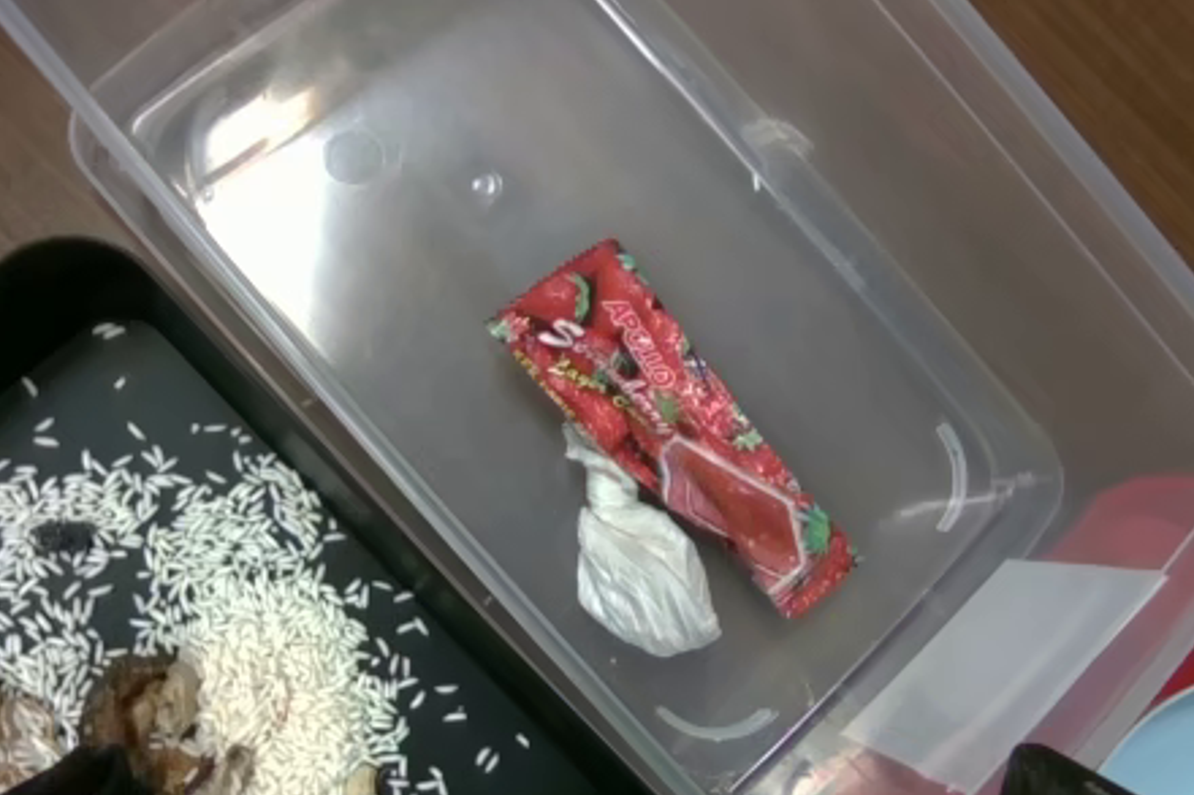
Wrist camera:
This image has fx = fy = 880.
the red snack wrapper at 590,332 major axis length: 13.5 cm
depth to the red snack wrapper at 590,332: 28.1 cm
